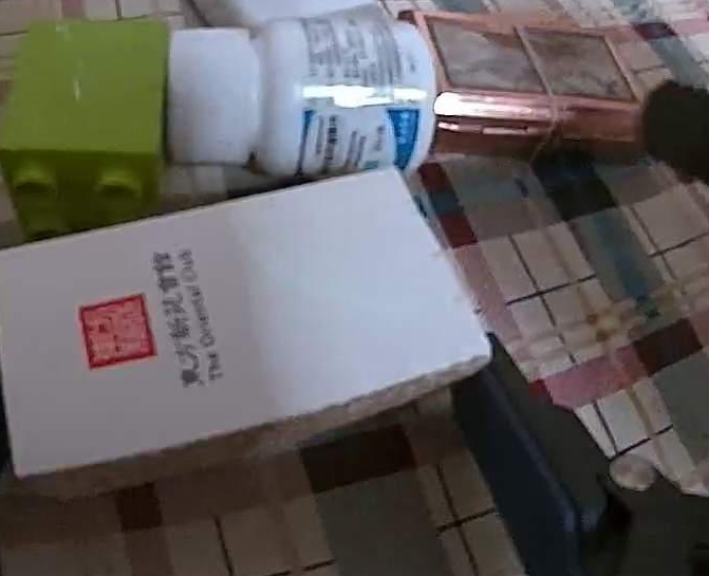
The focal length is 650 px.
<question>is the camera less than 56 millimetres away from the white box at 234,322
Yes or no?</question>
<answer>no</answer>
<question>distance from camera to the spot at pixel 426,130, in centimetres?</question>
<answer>13.2 centimetres</answer>
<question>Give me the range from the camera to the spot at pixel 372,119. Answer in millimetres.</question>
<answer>127 millimetres</answer>
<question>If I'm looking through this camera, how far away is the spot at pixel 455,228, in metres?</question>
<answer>0.154 metres</answer>
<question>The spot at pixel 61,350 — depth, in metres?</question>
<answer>0.090 metres</answer>
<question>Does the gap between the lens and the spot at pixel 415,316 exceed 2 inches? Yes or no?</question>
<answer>yes</answer>
